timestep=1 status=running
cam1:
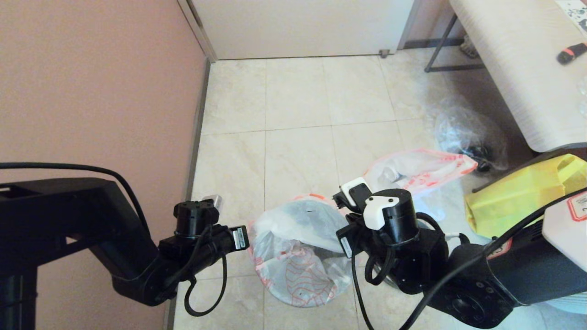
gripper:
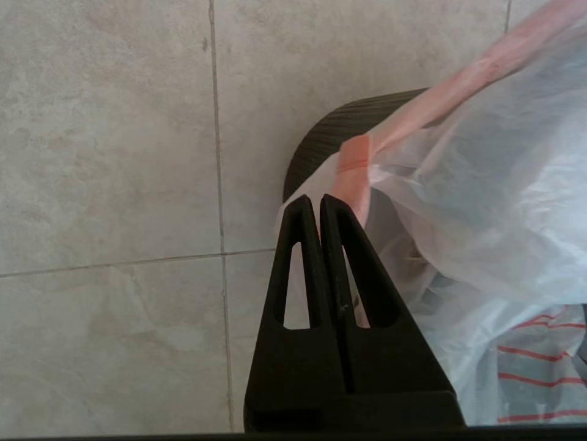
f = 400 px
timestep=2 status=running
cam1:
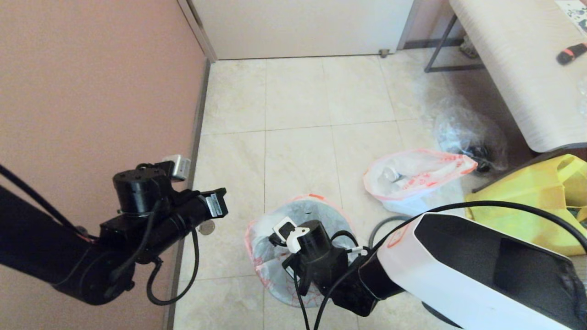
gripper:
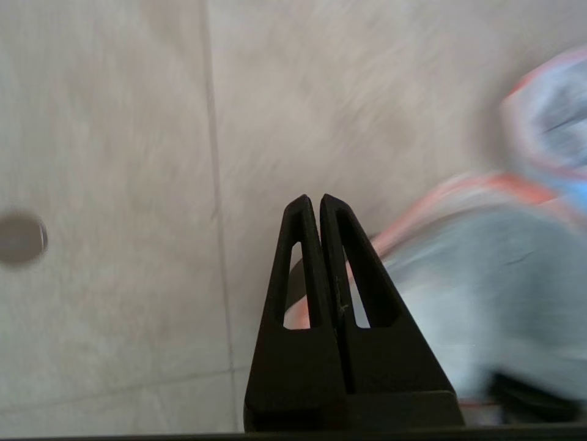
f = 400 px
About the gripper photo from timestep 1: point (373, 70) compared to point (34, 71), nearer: point (34, 71)
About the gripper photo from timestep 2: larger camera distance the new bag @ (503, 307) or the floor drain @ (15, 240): the floor drain
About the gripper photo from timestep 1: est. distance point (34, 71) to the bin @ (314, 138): 24.7cm
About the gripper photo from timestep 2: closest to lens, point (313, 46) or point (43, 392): point (43, 392)
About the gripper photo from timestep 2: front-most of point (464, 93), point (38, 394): point (38, 394)
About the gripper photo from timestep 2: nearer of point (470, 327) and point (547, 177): point (470, 327)
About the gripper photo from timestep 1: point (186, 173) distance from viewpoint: 37.3cm
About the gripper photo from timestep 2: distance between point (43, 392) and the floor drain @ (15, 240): 17.3cm
